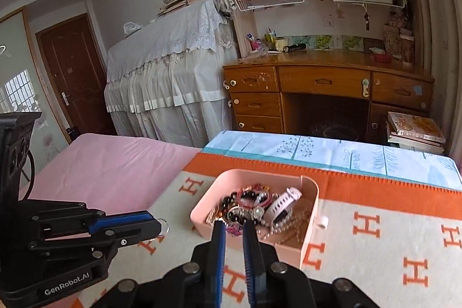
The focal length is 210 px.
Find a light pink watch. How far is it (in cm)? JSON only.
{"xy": [293, 194], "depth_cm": 27.9}
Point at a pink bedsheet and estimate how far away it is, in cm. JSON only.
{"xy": [116, 174], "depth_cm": 81.6}
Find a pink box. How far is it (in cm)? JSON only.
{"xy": [233, 178], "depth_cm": 38.6}
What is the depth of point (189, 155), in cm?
78.4
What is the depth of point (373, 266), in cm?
21.8
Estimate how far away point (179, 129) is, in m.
1.543
